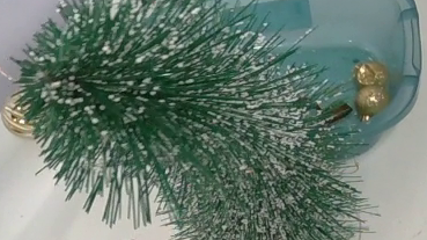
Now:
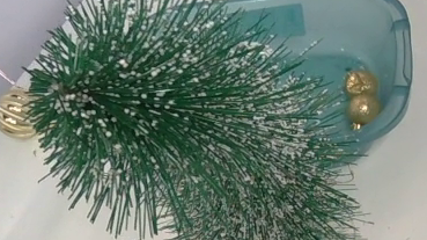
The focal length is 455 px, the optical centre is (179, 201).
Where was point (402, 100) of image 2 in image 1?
[411, 90]
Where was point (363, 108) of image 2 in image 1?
[372, 99]
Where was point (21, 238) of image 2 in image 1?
[30, 236]
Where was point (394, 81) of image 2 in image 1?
[402, 71]
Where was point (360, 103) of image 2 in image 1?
[369, 94]
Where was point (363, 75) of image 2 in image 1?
[374, 67]
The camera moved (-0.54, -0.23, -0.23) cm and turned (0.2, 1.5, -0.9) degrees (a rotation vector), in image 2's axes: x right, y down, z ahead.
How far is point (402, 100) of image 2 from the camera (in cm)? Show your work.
Match in image 1: (411, 90)
Lens distortion: small
Corrected for the turn = (411, 90) rotated by (-0.2, -1.5, 0.9) degrees = (398, 97)
Shift in x = 398 - 402 = -4 px, too small to triangulate
Depth by eye ~ 45.8 cm
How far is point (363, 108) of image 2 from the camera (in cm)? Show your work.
Match in image 1: (372, 99)
Lens distortion: small
Corrected for the turn = (372, 99) rotated by (-0.2, -1.5, 0.9) degrees = (359, 105)
Shift in x = 359 - 363 = -4 px, too small to triangulate
Depth by eye ~ 52.3 cm
